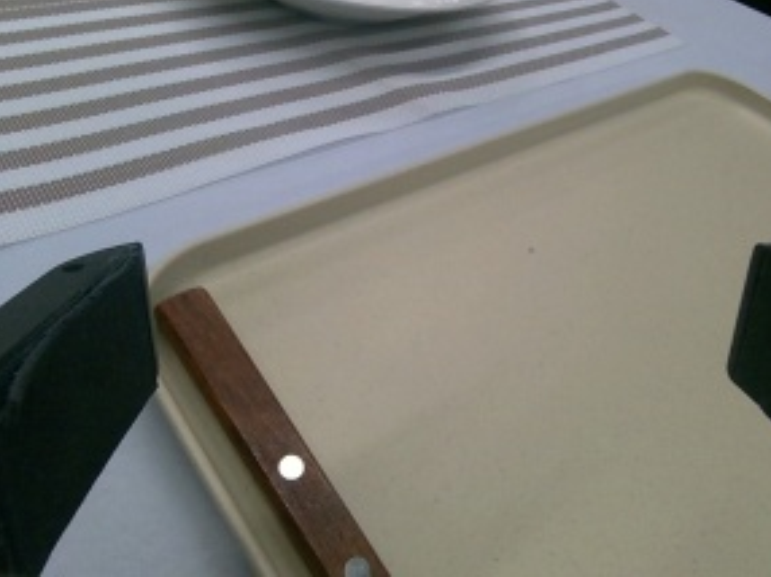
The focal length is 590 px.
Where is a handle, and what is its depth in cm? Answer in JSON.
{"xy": [270, 427], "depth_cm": 14.8}
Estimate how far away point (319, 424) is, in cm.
16.5
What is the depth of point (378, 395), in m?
0.175
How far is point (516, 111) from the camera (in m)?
0.309
